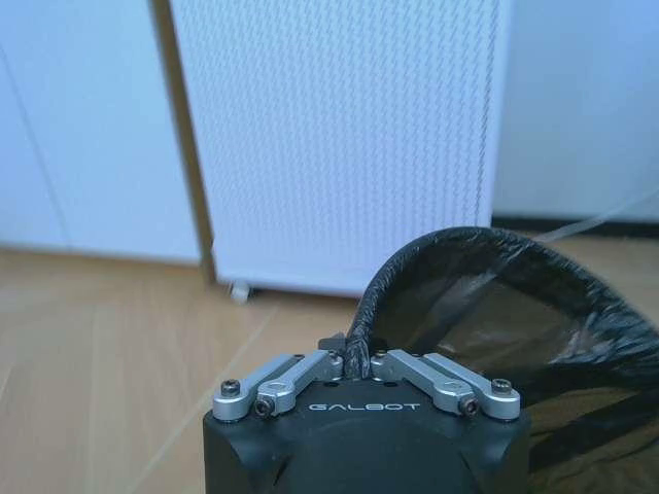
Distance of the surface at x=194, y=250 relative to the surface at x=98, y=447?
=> 17.7 inches.
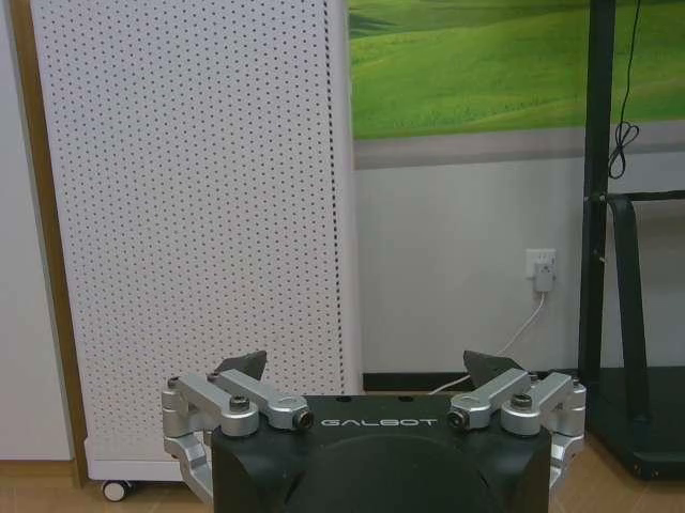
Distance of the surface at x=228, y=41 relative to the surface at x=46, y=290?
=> 22.9 inches.
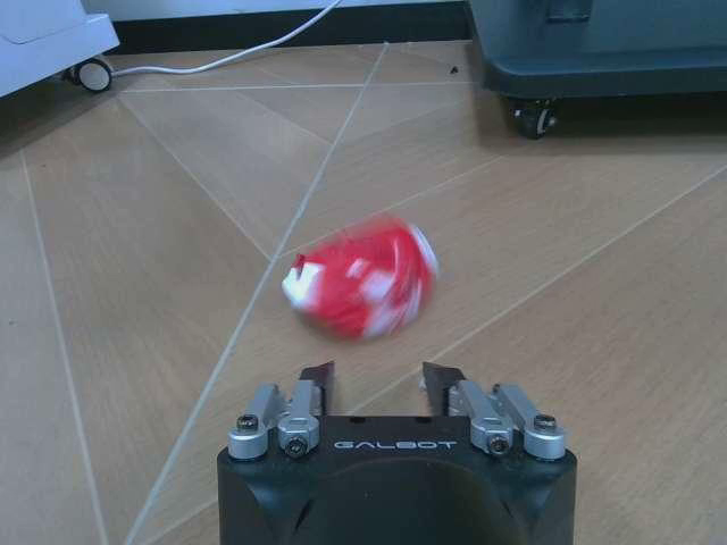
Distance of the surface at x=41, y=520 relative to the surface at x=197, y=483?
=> 2.6 inches.
